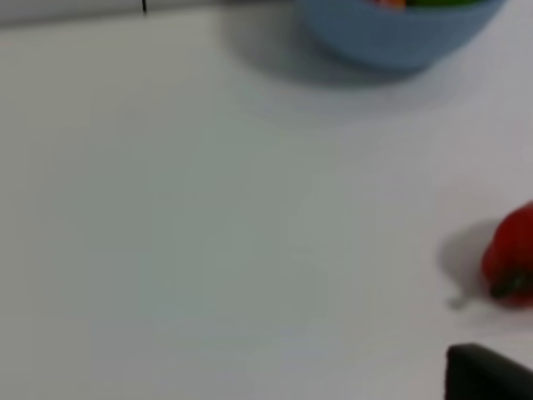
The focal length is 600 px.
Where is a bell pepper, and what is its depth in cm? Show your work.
Pixel: (511, 253)
Endpoints: (506, 216), (506, 303)
Size in pixels = 303 - 216 = 87 px
Physical size ≈ 6.0 cm
Depth = focal length * physical size / size in pixels = 600 * 6.0 / 87 = 41.4 cm
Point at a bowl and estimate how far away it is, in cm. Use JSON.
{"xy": [394, 35], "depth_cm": 50.2}
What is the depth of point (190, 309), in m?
0.406
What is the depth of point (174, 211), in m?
0.464
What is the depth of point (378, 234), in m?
0.449
